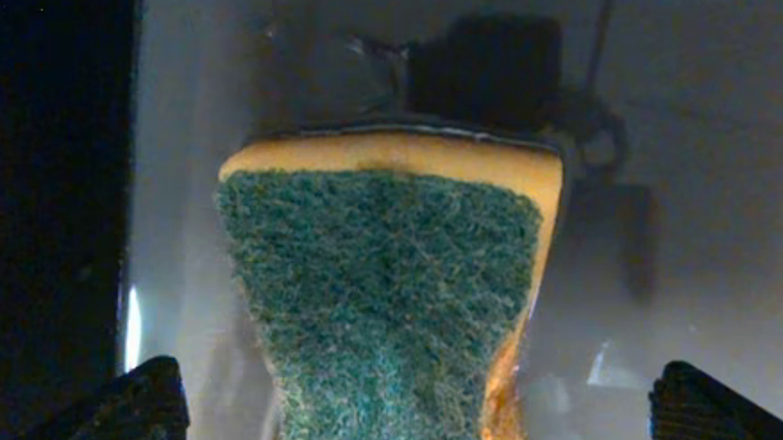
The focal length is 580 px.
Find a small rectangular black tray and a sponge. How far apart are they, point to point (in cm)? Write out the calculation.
Small rectangular black tray: at (737, 77), depth ≈ 10.6 cm
Sponge: at (388, 312), depth ≈ 8.9 cm
Offset in the image plane ≈ 7.4 cm
Depth offset = 10.6 - 8.9 = 1.7 cm
Total distance = sqrt(offset in the image plane^2 + depth offset^2) = sqrt(7.4^2 + 1.7^2) = 7.6 cm
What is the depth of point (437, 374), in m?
0.089
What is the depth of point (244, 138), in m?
0.115
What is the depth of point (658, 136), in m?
0.109
